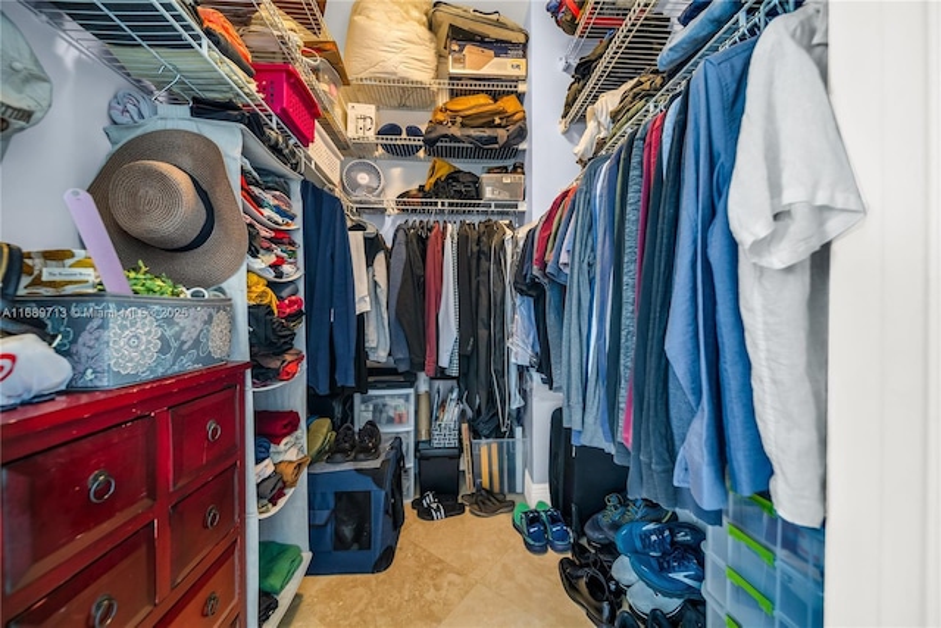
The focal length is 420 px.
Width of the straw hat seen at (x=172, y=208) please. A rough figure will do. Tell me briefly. Best guess: 0.4 m.
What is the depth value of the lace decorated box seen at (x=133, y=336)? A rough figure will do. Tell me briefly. It's roughly 0.8 m from the lens.
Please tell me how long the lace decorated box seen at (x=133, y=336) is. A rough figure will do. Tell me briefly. Best guess, 0.4 m.
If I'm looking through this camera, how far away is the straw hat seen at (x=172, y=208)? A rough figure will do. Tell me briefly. Roughly 0.9 m.
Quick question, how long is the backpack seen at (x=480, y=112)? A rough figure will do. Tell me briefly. I make the backpack seen at (x=480, y=112) about 0.4 m.
